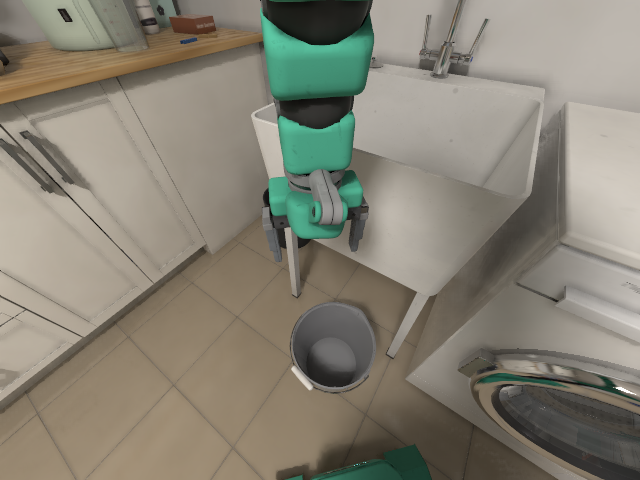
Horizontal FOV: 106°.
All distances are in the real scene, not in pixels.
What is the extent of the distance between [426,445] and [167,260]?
1284mm

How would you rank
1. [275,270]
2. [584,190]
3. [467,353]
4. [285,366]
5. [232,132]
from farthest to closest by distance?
1. [275,270]
2. [232,132]
3. [285,366]
4. [467,353]
5. [584,190]

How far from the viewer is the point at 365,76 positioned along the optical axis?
18.0 centimetres

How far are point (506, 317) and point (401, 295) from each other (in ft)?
2.452

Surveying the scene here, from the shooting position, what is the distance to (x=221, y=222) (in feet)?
4.345

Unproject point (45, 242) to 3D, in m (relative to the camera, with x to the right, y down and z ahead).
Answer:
(-0.856, 0.008, 0.752)

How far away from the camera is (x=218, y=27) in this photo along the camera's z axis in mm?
1130

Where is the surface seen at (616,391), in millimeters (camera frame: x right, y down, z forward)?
(471, 241, 383)

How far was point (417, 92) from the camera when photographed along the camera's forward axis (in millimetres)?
744

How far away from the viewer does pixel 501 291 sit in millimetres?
436

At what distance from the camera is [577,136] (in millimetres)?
496

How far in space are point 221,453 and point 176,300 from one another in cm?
67.6

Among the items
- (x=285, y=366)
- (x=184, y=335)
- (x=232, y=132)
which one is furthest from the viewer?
(x=232, y=132)

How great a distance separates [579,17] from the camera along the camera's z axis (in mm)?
571

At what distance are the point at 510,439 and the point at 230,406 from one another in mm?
946

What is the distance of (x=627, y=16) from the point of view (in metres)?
0.535

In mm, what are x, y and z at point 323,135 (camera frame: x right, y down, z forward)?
(3, -93, 214)

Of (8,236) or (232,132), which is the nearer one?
(8,236)

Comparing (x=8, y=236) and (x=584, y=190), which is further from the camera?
(x=8, y=236)

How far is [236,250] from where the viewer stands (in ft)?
4.575

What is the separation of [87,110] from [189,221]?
532 millimetres

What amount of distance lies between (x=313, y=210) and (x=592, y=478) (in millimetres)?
933
